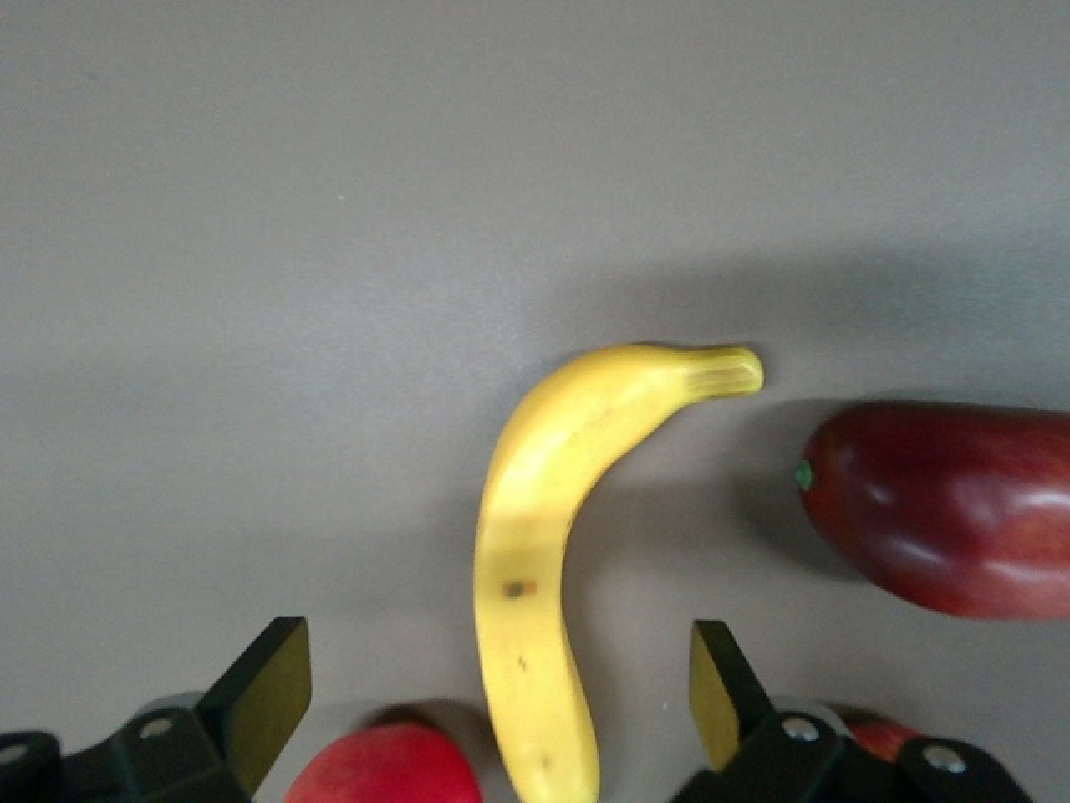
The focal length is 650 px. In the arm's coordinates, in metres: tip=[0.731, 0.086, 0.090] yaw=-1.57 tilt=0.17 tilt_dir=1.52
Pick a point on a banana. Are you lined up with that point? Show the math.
Banana: at (535, 586)
Where the gripper would land: (538, 579)
Gap right in the picture ≈ -0.001 m
Gap up in the picture ≈ -0.002 m
Picture right, in the arm's axes = (cos(yaw), sin(yaw)) = (cos(-1.57), sin(-1.57)) = (0.001, -1.000)
Picture up, in the arm's axes = (-sin(yaw), cos(yaw)) = (1.000, 0.001)
Move = gap right × picture right + gap up × picture up = -0.001 × (0.001, -1.000) + (-0.002) × (1.000, 0.001) = (-0.002, 0.001) m
Goal = tip + move = (0.731, 0.086) + (-0.002, 0.001) = (0.729, 0.087) m
Length of the move = √((-0.002)² + 0.001²) = 0.002 m
Lined up (within 0.02 m)? 0.002 < 0.02, so yes
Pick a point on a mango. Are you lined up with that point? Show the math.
Mango: at (953, 511)
Where the gripper would land: (538, 579)
Gap right in the picture ≈ 0.120 m
Gap up in the picture ≈ 0.031 m
Picture right, in the arm's axes = (cos(yaw), sin(yaw)) = (cos(-1.57), sin(-1.57)) = (0.001, -1.000)
Picture up, in the arm's axes = (-sin(yaw), cos(yaw)) = (1.000, 0.001)
Move = gap right × picture right + gap up × picture up = 0.120 × (0.001, -1.000) + 0.031 × (1.000, 0.001) = (0.031, -0.120) m
Goal = tip + move = (0.731, 0.086) + (0.031, -0.120) = (0.762, -0.034) m
Length of the move = √(0.031² + (-0.120)²) = 0.124 m
Lined up (within 0.02 m)? 0.124 ≥ 0.02, so no
